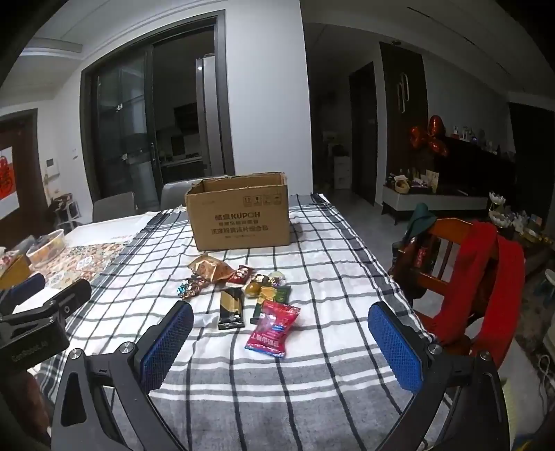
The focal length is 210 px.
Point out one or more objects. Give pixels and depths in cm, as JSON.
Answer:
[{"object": "crumpled gold wrapper", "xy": [210, 269], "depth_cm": 39.2}, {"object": "black-and-gold bar", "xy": [230, 308], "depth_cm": 32.6}, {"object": "checked tablecloth", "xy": [312, 347], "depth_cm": 26.3}, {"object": "red snack packet", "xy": [273, 328], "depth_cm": 27.1}, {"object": "open-topped cardboard box", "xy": [239, 211], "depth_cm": 46.9}]

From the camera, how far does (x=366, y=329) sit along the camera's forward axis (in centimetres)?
27.9

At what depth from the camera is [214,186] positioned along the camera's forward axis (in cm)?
57.9

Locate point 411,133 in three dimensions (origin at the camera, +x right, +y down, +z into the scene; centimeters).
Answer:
(161.3, -130.2, 205.1)

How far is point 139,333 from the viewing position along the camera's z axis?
0.28 meters

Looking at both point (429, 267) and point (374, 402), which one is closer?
point (374, 402)

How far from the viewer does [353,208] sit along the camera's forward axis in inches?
110.78

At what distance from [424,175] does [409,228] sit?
2336 mm

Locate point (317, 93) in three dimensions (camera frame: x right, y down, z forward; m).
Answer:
(0.671, -2.628, 3.178)

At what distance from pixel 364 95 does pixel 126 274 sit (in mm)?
3439

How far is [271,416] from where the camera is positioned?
176mm

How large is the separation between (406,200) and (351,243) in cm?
207.4

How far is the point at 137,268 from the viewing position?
45.7 cm

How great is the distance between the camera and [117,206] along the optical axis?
2.925 ft

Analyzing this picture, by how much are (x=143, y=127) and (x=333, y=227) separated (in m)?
1.83

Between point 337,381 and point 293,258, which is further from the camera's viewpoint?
point 293,258

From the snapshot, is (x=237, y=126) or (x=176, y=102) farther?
(x=176, y=102)

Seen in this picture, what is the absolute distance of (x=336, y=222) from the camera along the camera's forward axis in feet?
2.06
